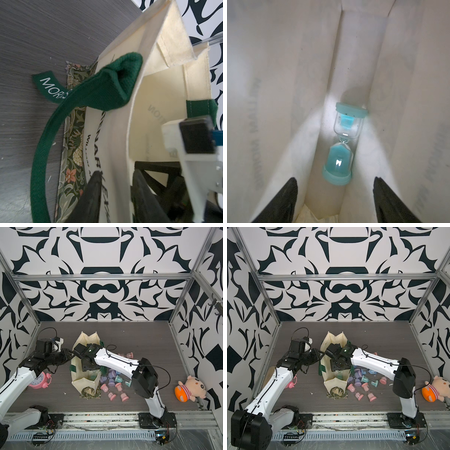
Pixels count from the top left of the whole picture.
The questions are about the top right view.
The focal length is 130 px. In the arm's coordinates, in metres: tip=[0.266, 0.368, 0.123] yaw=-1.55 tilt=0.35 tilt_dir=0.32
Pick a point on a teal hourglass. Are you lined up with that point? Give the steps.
Teal hourglass: pixel (344, 142)
Where the gripper would land: (347, 139)
Gap right in the picture ≈ -0.005 m
Gap up in the picture ≈ -0.006 m
Picture right, in the arm's axes = (cos(yaw), sin(yaw)) = (cos(-1.55), sin(-1.55)) = (0.021, -1.000)
Picture up, in the arm's axes = (-sin(yaw), cos(yaw)) = (1.000, 0.021)
Move = gap right * picture right + gap up * picture up = -0.005 * (0.021, -1.000) + (-0.006) * (1.000, 0.021) = (-0.006, 0.005) m
Target = tip + move = (0.266, 0.368) + (-0.006, 0.005) = (0.260, 0.373) m
Distance to move = sqrt((-0.006)^2 + 0.005^2) = 0.008 m
Lined up (within 0.02 m)? 0.008 < 0.02, so yes
